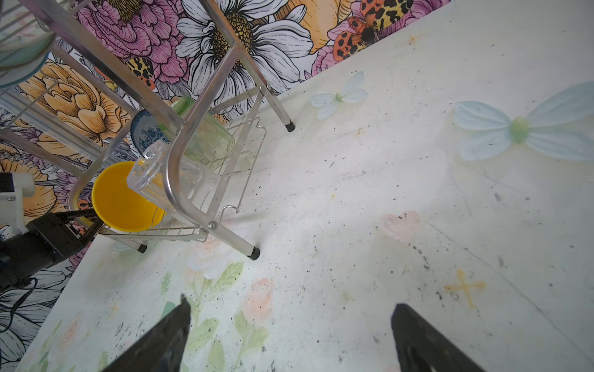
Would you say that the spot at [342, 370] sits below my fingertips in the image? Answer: Yep
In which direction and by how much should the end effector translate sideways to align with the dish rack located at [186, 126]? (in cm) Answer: Left by 10.0 cm
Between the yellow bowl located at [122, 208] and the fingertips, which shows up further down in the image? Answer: The fingertips
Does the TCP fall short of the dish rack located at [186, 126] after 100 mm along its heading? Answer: Yep
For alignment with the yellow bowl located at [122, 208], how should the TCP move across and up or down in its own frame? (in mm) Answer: Left by 271 mm, down by 80 mm
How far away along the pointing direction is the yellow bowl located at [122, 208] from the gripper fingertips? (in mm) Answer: 237 mm
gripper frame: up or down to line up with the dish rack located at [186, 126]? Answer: Up
